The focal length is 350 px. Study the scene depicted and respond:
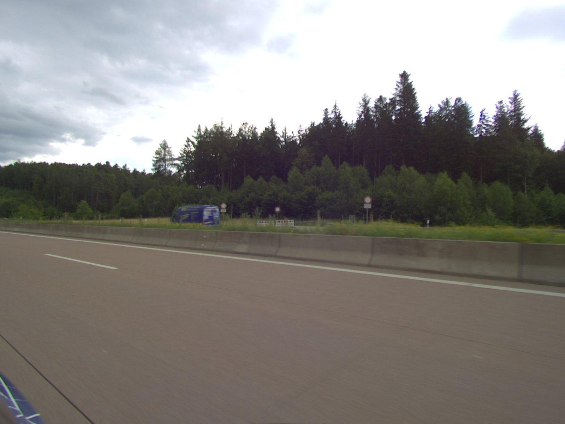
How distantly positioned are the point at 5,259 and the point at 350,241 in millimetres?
12263

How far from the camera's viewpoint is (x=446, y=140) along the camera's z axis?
7235 centimetres

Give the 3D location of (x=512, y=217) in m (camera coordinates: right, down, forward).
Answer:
(38.39, 0.89, 58.72)

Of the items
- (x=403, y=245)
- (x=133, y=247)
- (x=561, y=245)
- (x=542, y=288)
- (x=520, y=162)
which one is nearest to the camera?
(x=542, y=288)

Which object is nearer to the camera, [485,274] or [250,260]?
[485,274]

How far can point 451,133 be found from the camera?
236 ft

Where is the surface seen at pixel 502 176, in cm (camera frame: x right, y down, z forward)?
(4864, -767, 7769)

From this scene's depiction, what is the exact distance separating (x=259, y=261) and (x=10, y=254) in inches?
430

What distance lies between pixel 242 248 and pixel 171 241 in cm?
498

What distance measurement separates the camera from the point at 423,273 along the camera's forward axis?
28.3ft

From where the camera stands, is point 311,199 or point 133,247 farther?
point 311,199

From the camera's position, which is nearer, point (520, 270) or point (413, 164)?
point (520, 270)

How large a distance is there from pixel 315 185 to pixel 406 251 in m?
67.5

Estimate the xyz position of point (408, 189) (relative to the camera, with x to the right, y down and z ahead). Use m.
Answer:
(20.97, -3.68, 58.35)

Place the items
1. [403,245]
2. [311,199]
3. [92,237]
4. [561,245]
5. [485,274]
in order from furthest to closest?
1. [311,199]
2. [92,237]
3. [403,245]
4. [485,274]
5. [561,245]

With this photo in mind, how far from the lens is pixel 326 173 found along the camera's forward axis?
75.9 meters

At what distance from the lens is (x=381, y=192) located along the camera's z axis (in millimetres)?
60655

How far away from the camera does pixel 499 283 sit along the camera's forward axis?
730 cm

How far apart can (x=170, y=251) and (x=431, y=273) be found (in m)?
10.4

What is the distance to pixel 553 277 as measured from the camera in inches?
280

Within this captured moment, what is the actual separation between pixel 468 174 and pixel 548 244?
72.1m

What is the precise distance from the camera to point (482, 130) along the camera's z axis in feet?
243

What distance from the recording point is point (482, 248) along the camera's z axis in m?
8.07
